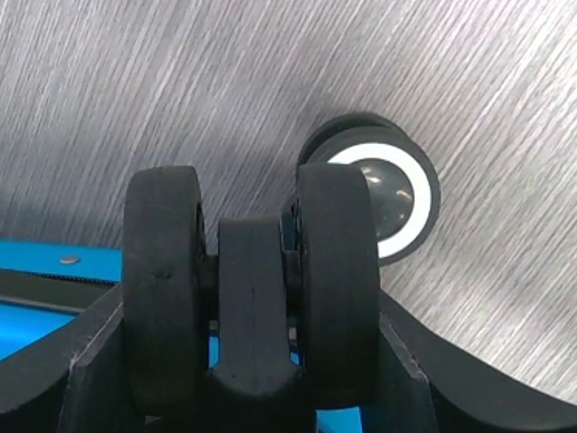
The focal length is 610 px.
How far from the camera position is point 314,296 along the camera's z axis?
111mm

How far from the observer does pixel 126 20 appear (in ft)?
0.919

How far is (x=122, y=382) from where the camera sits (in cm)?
10.8

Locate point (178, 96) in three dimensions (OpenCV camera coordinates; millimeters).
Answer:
(-52, -56, 285)

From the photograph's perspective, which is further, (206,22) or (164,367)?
(206,22)

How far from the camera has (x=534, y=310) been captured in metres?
0.273

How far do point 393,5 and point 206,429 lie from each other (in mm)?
199

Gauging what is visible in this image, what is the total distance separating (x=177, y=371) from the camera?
0.359 ft

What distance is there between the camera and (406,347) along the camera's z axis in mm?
103

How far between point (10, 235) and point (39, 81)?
90mm

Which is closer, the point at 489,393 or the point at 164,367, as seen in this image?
the point at 489,393

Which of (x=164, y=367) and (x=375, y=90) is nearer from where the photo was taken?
(x=164, y=367)

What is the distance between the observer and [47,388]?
0.261ft

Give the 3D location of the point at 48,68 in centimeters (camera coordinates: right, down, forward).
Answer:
(-11.9, -7.3, 29.7)

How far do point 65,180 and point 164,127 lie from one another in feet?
0.214

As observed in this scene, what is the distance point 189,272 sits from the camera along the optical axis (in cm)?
11.1

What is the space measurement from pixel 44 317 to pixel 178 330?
0.357 feet
